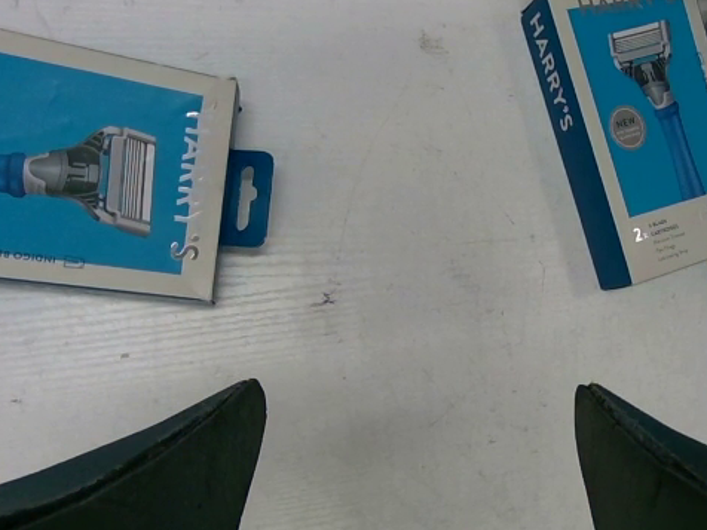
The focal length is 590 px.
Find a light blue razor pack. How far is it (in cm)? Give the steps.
Pixel: (106, 174)
Opposite edges: (100, 287), (125, 60)
Size in pixels = √((125 - 100)² + (287 - 60)²) = 228 px
True size ≈ 10.9 cm
Distance from the camera = focal length × true size / size in pixels = 590 × 10.9 / 228 = 28.2 cm
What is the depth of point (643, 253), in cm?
36.2
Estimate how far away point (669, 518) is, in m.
0.091
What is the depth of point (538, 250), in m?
0.378
